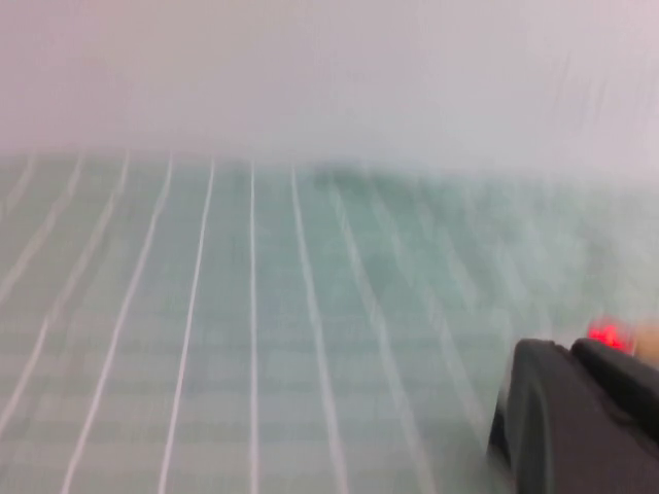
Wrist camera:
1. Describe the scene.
A blurry, pale green surface with white lines fills most of the view, with a plain pale area behind it. At the right edge there is a dark rounded shape, with a small bright red spot and something tan just above it.
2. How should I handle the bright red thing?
It's too blurry to identify, so get a clearer view first and then approach it slowly and gently.
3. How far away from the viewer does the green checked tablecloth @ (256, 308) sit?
Approximately 52.5 cm
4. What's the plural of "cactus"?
The plural of "cactus" is "cacti", though "cactuses" is also accepted.
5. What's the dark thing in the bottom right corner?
It looks like part of the gripper, dark grey and rounded.
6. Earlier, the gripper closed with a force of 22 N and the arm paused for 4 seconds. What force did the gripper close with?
The gripper closed with a force of 22 N.
